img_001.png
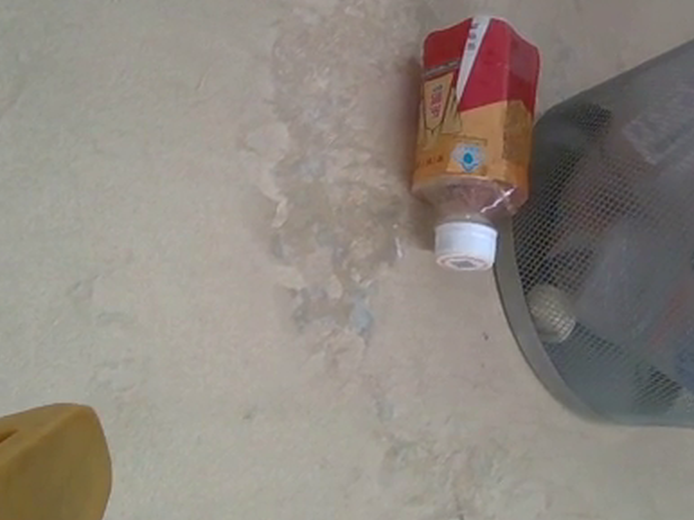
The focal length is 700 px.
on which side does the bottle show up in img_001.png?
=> right
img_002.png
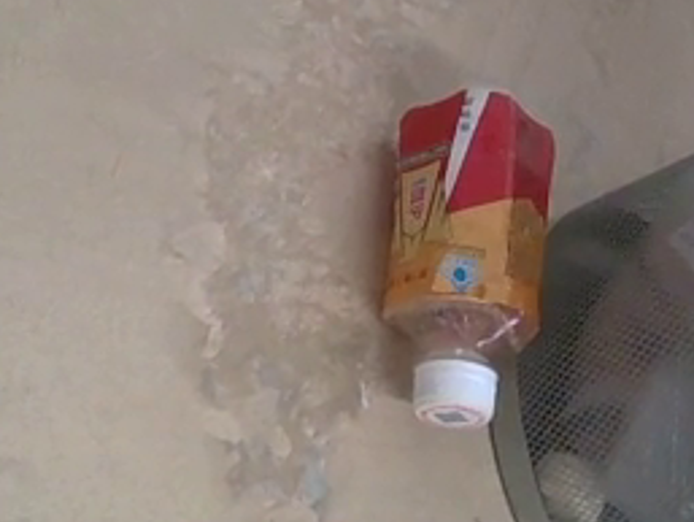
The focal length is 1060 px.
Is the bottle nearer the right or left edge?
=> right
